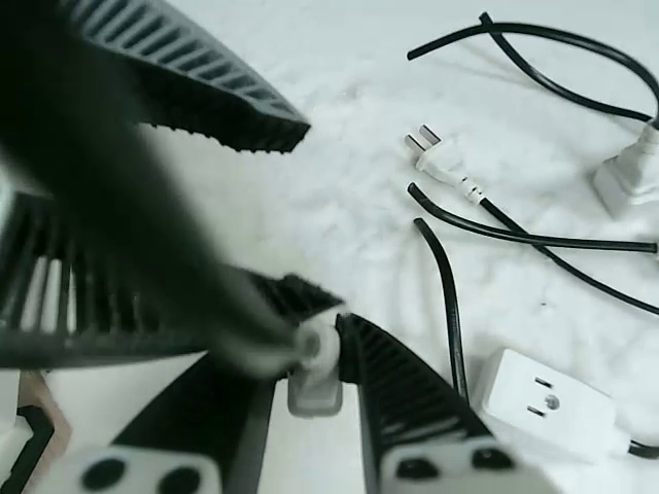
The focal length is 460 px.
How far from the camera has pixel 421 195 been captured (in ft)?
0.801

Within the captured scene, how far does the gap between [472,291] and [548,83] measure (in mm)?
148

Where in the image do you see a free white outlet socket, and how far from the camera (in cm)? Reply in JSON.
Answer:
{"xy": [552, 407], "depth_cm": 18.6}

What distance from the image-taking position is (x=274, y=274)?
0.227 metres

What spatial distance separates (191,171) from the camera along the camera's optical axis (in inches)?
10.06

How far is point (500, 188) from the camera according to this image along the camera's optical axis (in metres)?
0.251

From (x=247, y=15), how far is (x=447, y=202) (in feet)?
0.625

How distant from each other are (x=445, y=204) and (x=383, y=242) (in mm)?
41

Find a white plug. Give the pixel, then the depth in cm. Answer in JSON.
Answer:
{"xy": [316, 363], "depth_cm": 12.5}

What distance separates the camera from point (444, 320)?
217 mm

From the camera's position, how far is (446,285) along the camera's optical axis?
22.1 cm

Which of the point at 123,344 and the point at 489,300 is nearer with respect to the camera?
the point at 123,344

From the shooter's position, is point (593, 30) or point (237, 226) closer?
point (237, 226)

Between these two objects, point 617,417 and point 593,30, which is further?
point 593,30

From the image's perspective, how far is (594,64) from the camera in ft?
0.969

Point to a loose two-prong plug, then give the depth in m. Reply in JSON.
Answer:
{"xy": [432, 153], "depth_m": 0.248}

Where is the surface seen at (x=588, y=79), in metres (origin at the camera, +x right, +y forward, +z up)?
(0.154, 0.289, 0.104)

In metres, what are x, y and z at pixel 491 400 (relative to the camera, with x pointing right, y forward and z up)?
(0.062, 0.191, -0.063)

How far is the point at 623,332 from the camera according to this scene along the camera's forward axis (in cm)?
21.4

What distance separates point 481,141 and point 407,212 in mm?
66
